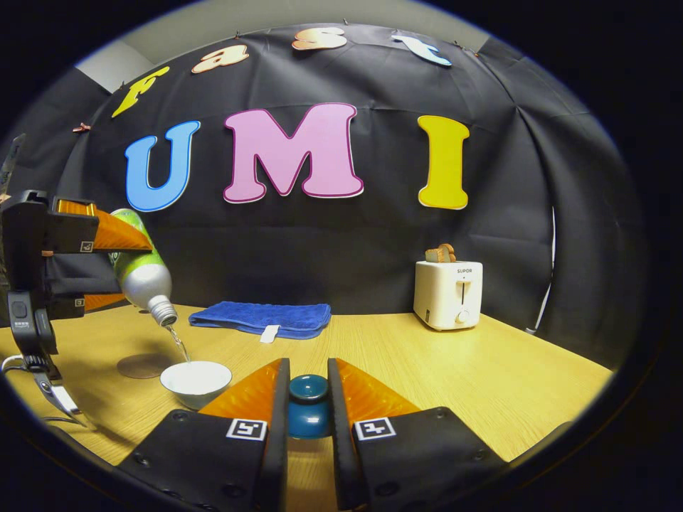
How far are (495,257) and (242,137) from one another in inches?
32.02

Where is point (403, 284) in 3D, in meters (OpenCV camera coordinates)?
(0.179, 0.091, 0.628)

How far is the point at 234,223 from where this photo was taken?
57.2cm

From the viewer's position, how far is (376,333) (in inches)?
18.89

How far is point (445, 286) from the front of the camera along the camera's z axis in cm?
42.0

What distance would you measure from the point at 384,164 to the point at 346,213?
18.0 cm

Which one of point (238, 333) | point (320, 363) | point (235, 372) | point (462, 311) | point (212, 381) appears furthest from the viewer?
point (238, 333)

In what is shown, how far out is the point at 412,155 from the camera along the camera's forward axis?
53.0cm

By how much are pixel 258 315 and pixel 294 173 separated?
0.43 metres

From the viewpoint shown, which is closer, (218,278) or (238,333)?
(238,333)

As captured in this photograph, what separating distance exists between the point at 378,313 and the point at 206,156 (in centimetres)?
73.5

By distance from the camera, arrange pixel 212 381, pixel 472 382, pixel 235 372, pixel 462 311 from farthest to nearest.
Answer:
1. pixel 462 311
2. pixel 235 372
3. pixel 472 382
4. pixel 212 381

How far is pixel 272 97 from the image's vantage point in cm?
50.0

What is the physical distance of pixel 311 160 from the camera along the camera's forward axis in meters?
0.54

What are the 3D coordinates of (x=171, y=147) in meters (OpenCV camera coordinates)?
(-0.522, -0.408, 0.494)

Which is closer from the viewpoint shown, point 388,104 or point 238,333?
point 238,333

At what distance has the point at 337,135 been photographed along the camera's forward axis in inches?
20.54

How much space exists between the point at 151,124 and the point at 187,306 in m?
0.79

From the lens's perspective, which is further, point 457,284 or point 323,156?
point 323,156

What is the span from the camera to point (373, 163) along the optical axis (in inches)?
21.27

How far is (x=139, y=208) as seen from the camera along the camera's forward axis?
51.0 cm

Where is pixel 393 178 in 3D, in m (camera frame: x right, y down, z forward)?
(0.140, -0.225, 0.549)

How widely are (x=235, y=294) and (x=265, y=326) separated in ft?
0.69
